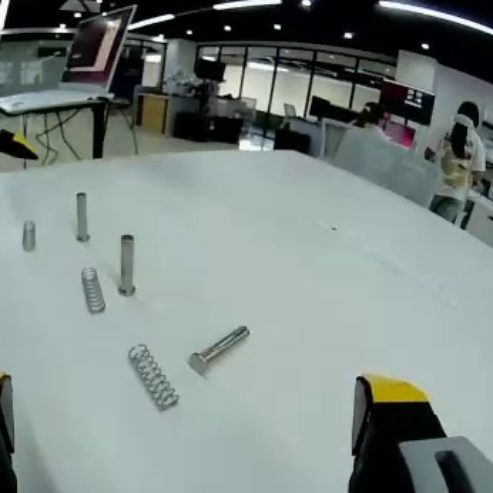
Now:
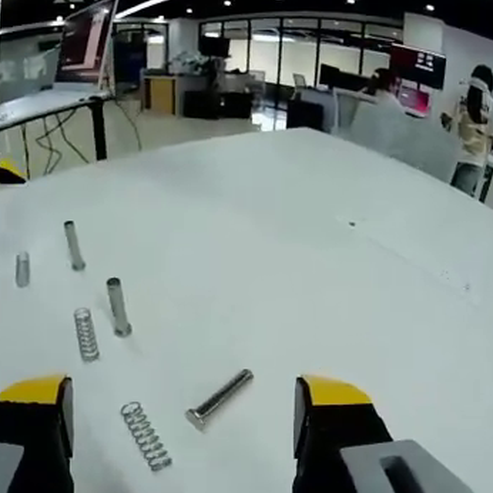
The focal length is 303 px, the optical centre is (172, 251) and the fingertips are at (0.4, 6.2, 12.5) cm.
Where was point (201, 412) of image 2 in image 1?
[205, 356]
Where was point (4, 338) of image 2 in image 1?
[8, 293]
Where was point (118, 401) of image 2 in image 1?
[126, 344]
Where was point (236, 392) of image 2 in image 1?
[235, 344]
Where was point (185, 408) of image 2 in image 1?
[190, 352]
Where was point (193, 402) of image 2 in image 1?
[196, 348]
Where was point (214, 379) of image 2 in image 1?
[212, 334]
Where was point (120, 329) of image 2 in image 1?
[124, 289]
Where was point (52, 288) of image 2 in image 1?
[56, 255]
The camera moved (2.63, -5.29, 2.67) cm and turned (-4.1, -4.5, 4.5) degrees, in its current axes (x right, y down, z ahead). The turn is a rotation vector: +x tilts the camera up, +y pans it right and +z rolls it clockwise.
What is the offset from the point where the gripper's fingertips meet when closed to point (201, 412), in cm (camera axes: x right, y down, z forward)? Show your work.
Match in image 1: (205, 356)
Lens distortion: too large to triangulate
Estimated depth ≈ 19.3 cm
Right of the camera ≈ 2.1 cm
Down from the camera ≈ 11.5 cm
From the fingertips = (right, down, depth) − fingertips = (2.1, 11.5, 19.3) − (0.4, 6.2, 12.5) = (1.7, 5.3, 6.8) cm
Between the fingers? no
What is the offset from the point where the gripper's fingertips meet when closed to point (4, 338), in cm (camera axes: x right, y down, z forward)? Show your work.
Match in image 1: (8, 293)
Lens distortion: too large to triangulate
Estimated depth ≈ 25.1 cm
Right of the camera ≈ -16.2 cm
Down from the camera ≈ 8.4 cm
From the fingertips = (right, down, depth) − fingertips = (-16.2, 8.4, 25.1) − (0.4, 6.2, 12.5) = (-16.6, 2.2, 12.6) cm
Between the fingers? no
